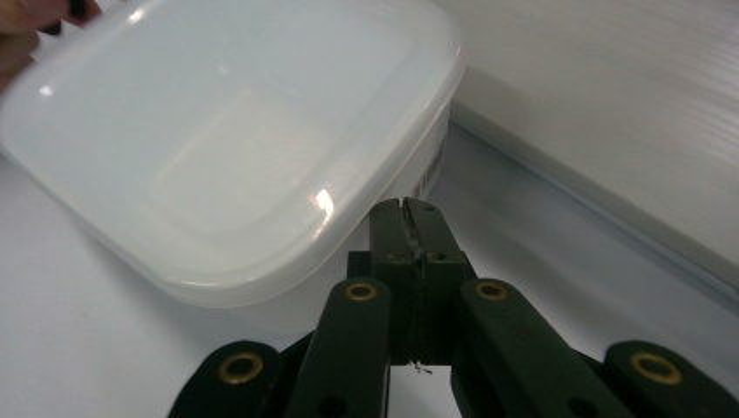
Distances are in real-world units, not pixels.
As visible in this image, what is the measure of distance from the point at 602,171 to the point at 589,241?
0.026 meters

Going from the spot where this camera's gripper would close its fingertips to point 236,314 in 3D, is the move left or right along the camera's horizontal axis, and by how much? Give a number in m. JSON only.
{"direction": "left", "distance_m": 0.058}

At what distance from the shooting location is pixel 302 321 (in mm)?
124

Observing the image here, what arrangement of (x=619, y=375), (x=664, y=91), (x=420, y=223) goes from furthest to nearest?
(x=664, y=91) > (x=420, y=223) > (x=619, y=375)

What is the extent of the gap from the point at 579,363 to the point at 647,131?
12.7 centimetres

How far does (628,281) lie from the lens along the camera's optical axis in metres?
0.131

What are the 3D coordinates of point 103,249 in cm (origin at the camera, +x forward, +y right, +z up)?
(16.1, -11.4, -1.8)

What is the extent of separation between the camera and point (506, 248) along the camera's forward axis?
0.467ft

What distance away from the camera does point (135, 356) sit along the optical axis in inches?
5.41

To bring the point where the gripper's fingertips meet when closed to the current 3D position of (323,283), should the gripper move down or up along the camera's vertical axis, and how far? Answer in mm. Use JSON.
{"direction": "down", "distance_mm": 20}

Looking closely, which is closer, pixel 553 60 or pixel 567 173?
pixel 567 173

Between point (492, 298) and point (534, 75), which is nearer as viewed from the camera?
point (492, 298)

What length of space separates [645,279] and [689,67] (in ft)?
0.306

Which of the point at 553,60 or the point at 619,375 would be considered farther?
the point at 553,60

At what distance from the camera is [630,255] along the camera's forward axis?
136mm

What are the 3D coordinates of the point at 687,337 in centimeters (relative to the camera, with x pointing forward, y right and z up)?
(12.1, 10.3, -4.1)

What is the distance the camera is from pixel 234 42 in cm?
16.9

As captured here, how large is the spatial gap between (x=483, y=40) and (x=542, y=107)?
4.7 cm

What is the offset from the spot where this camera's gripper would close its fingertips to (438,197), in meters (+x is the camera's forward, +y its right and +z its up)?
(0.044, 0.020, 0.011)

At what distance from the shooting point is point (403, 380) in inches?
4.89

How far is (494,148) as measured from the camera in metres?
0.165

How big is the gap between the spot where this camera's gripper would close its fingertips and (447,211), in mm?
46

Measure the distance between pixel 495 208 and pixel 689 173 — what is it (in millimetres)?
66

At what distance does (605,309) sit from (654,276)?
22mm

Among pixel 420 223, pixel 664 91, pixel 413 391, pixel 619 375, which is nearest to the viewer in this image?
pixel 619 375

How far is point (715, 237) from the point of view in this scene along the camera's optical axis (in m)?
0.120

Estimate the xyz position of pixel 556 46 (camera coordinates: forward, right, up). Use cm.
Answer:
(16.9, 8.4, 7.3)
